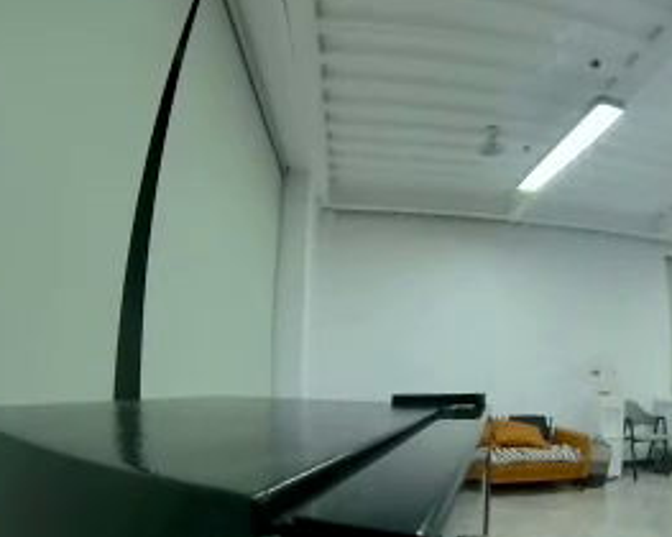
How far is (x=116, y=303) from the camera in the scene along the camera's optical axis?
929 mm

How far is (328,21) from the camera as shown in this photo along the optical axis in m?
2.069

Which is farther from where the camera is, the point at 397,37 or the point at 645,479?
the point at 645,479

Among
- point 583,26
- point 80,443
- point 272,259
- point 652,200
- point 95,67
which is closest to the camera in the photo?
point 80,443

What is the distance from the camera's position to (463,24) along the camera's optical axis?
1980 millimetres

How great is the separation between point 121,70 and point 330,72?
1808mm

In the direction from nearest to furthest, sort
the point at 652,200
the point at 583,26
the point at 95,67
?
the point at 95,67, the point at 583,26, the point at 652,200

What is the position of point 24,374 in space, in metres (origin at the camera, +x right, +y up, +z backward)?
(-0.575, -0.166, -0.592)

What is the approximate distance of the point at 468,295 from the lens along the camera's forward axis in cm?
385.5

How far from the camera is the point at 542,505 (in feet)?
8.303

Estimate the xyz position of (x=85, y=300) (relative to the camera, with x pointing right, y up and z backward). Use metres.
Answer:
(-0.563, -0.052, -0.801)

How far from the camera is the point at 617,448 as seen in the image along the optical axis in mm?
3055

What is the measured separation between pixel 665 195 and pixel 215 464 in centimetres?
485.0

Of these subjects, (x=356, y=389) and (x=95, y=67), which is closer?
(x=95, y=67)

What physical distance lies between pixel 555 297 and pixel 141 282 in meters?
4.041

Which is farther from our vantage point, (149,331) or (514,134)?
(514,134)

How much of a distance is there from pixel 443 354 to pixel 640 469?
2.632 meters

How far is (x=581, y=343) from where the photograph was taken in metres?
3.669

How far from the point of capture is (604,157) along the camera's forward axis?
9.731ft

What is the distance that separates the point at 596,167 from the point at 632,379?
242.3 centimetres

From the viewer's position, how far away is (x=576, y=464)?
2.825 m

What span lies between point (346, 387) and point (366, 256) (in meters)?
1.346

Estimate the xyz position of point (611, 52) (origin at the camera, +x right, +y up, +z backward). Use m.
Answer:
(1.574, 1.366, -1.907)
